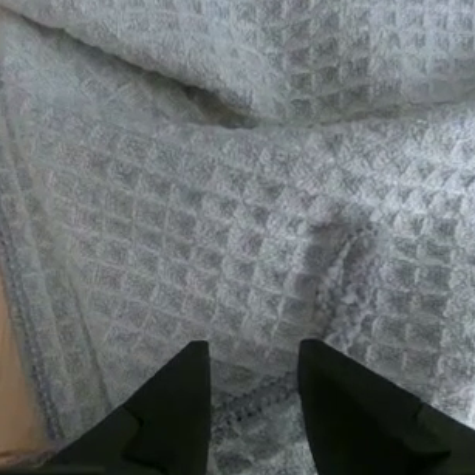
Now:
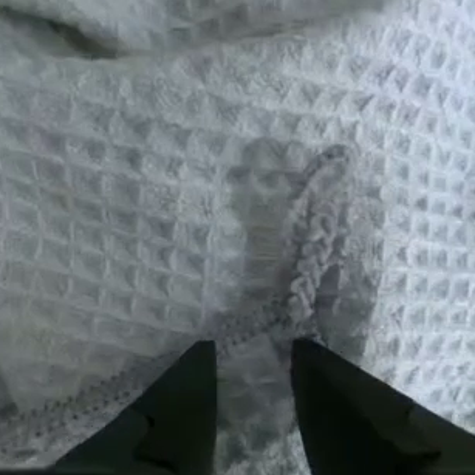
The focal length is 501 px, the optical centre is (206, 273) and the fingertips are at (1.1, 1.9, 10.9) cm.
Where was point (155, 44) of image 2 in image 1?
[278, 112]
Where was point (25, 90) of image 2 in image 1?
[175, 152]
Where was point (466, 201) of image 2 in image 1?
out of view
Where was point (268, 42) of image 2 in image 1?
[393, 124]
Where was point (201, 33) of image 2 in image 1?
[321, 105]
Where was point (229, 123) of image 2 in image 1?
[351, 191]
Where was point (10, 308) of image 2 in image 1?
[121, 343]
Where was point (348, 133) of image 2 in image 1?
[453, 205]
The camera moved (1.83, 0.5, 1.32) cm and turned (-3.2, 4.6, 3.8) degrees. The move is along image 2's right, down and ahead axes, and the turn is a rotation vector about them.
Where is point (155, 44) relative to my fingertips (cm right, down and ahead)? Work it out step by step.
In image 1: (278, 112)
Lens distortion: small
Corrected for the turn = (278, 112) rotated by (3.2, -4.6, -3.8) degrees = (227, 79)
Parallax in x = 227 - 155 = 72 px
Pixels from centre = 227 - 206 = 21 px
Depth = (focal length × move right - pixels from centre × move ahead) / parallax = (501 × 1.83 - 21 × 1.32) / 72 = (916.83 - 27.72) / 72 = 889.11 / 72 = 12.3 cm
Right of the camera = (x - centre x) × depth / focal length = (155 - 206) × 12.3 / 501 = -1.3 cm
Down from the camera = (y - centre y) × depth / focal length = (44 - 273) × 12.3 / 501 = -5.6 cm
From the fingertips = (right, down, depth) - fingertips = (-1.3, -5.6, 12.3) - (1.1, 1.9, 10.9) = (-2.4, -7.5, 1.4) cm
Would the fingertips close on that exact spot? no
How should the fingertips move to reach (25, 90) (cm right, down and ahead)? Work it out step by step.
In image 1: (175, 152)
Lens distortion: small
Corrected for the turn = (175, 152) rotated by (3.2, -4.6, -3.8) degrees = (124, 124)
Parallax in x = 124 - 25 = 99 px
Pixels from centre = 124 - 206 = -82 px
Depth = (focal length × move right - pixels from centre × move ahead) / parallax = (501 × 1.83 - (-82) × 1.32) / 99 = (916.83 - (-108.24)) / 99 = 1025.07 / 99 = 10.4 cm
Right of the camera = (x - centre x) × depth / focal length = (25 - 206) × 10.4 / 501 = -3.8 cm
Down from the camera = (y - centre y) × depth / focal length = (90 - 273) × 10.4 / 501 = -3.8 cm
From the fingertips = (right, down, depth) - fingertips = (-3.8, -3.8, 10.4) - (1.1, 1.9, 10.9) = (-4.9, -5.7, -0.5) cm
Would the fingertips close on that exact spot? no
